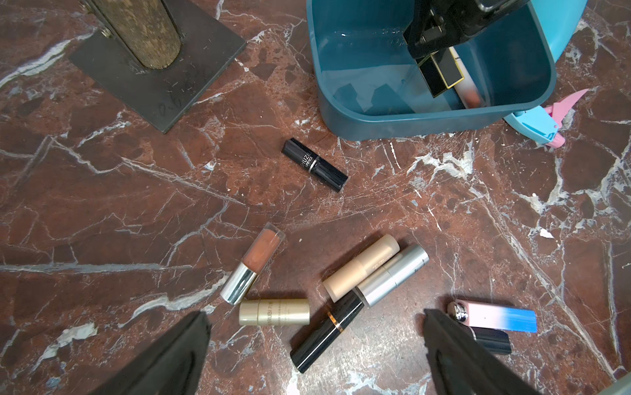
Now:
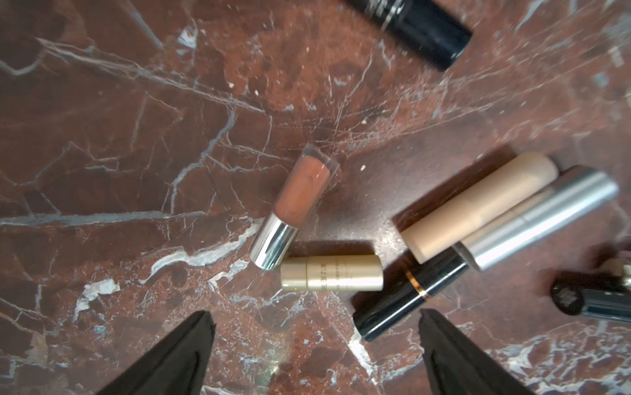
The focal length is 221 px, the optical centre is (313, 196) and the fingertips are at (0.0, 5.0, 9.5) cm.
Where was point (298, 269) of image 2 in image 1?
[252, 306]
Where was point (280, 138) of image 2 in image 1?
[252, 220]
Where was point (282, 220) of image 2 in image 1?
[247, 267]
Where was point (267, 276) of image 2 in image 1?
[227, 320]
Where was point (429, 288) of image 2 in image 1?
[341, 321]
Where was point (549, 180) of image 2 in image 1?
[397, 249]
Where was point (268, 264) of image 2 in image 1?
[234, 298]
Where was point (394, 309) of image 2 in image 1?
[320, 341]
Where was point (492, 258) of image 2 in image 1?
[375, 297]
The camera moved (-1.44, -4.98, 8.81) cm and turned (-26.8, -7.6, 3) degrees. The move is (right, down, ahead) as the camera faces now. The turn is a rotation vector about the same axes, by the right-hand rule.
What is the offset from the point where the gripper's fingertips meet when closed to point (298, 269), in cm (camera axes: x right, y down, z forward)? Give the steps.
Same point in image 1: (252, 306)
Lens distortion: small
Corrected for the turn = (252, 306) rotated by (26.8, 7.6, -3) degrees = (290, 195)
Parallax in y = 195 - 269 = -74 px
Pixels from centre = 195 - 196 = -1 px
Depth = (focal length * move down - pixels from centre * move ahead) / parallax = (221 * (-4.98) - (-1) * 8.81) / (-74) = (-1100.58 - (-8.81)) / (-74) = -1091.77 / (-74) = 14.8 cm
Right of the camera: about -1.0 cm
Down from the camera: about 4.5 cm
From the fingertips = (right, down, depth) - fingertips = (-1.0, 4.5, 14.8) - (0.0, 5.0, 9.5) = (-1.0, -0.5, 5.3) cm
Between the fingers? no
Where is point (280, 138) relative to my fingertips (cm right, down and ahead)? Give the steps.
Same point in image 1: (252, 220)
Lens distortion: small, but non-square pixels can throw off triangulation
Depth by eye: about 13.7 cm
Right of the camera: about -2.1 cm
Down from the camera: about -3.3 cm
From the fingertips = (right, down, depth) - fingertips = (-2.1, -3.3, 13.7) - (0.0, 5.0, 9.5) = (-2.1, -8.3, 4.2) cm
Between the fingers? no
